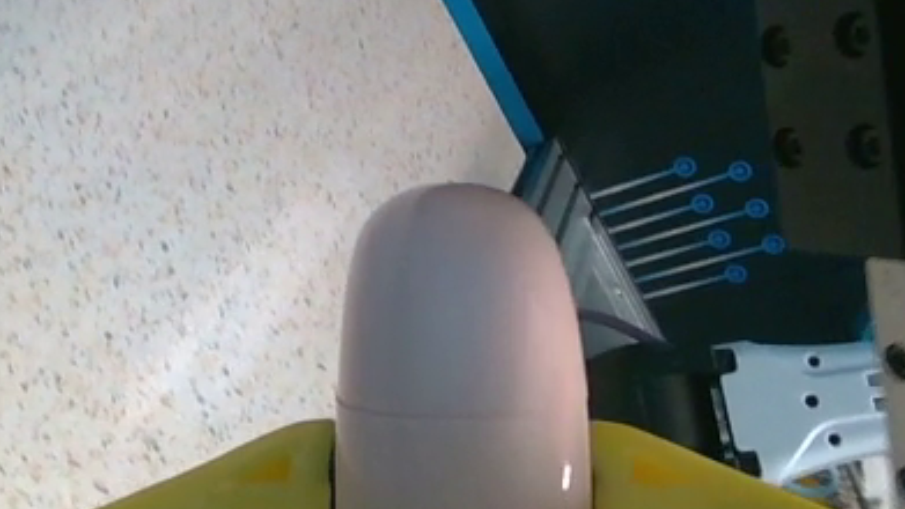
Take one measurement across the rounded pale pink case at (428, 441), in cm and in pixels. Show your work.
Physical span ~ 1.9 cm
Endpoints: (336, 441), (589, 441)
Span in pixels = 589 - 336 = 253 px
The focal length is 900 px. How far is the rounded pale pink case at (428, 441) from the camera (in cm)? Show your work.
Distance from the camera = focal length * physical span / span in pixels = 900 * 1.9 / 253 = 6.8 cm
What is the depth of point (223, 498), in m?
0.072
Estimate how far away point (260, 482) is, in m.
0.075
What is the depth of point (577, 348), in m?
0.074
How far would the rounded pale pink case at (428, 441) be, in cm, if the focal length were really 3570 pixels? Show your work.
Distance from the camera = focal length * physical span / span in pixels = 3570 * 1.9 / 253 = 26.8 cm
